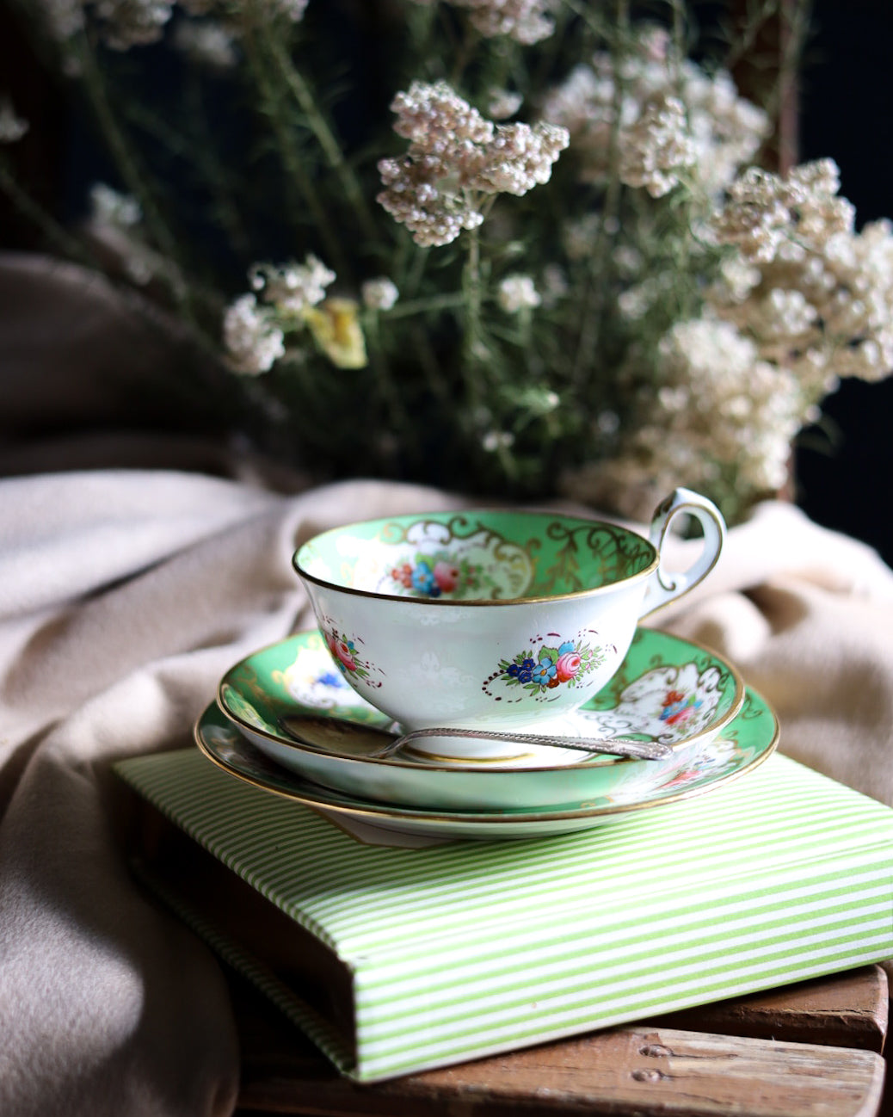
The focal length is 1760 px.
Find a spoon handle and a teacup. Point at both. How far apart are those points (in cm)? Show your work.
Spoon handle: at (538, 738), depth ≈ 47.8 cm
Teacup: at (494, 609), depth ≈ 47.3 cm
Difference in the image plane ≈ 3.7 cm
Depth difference = 47.8 - 47.3 = 0.5 cm
Straight-line distance = √(difference in the image plane² + depth difference²) = √(3.7² + 0.5²) = 3.7 cm
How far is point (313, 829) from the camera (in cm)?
49.0
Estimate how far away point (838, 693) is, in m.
0.603
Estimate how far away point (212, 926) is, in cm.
49.5
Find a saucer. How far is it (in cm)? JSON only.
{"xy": [503, 822], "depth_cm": 44.8}
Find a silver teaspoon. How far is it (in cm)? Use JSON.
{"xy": [393, 741], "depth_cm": 51.0}
